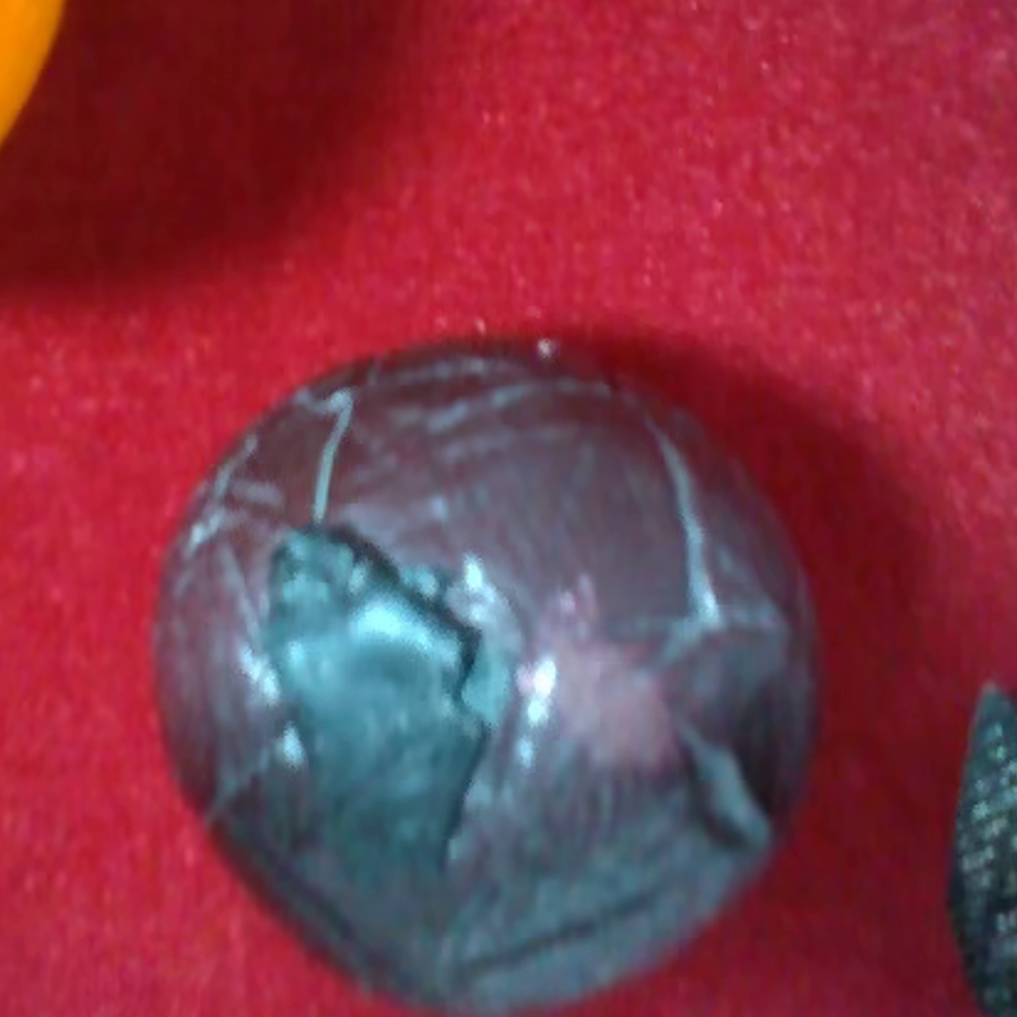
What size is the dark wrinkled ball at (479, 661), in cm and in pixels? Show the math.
Physical size ≈ 5.6 cm
Endpoints: (254, 424), (717, 910)
Size in the image = √((717 − 254)² + (910 − 424)²) = 671 px
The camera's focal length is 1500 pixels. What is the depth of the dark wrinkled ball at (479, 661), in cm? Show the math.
Distance = focal length × physical size ÷ size in the image = 1500 × 5.6 ÷ 671 = 12.5 cm
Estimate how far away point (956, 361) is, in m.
0.161
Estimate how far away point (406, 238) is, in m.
0.158
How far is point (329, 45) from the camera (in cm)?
15.3
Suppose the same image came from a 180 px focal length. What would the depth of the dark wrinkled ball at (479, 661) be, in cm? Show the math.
Distance = focal length × physical size ÷ size in the image = 180 × 5.6 ÷ 671 = 1.5 cm
